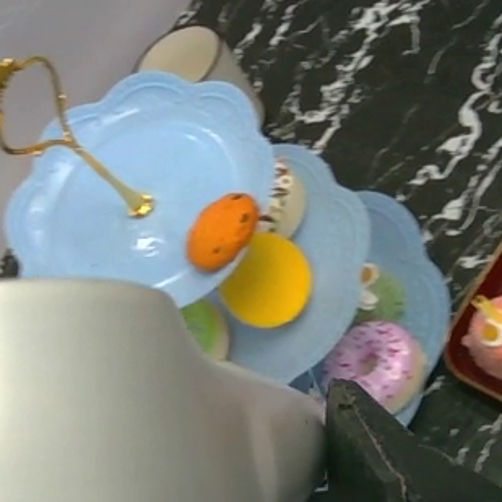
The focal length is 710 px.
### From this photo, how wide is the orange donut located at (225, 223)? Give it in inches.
Looks like 1.7 in.

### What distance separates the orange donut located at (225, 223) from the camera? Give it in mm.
The orange donut located at (225, 223) sits about 343 mm away.

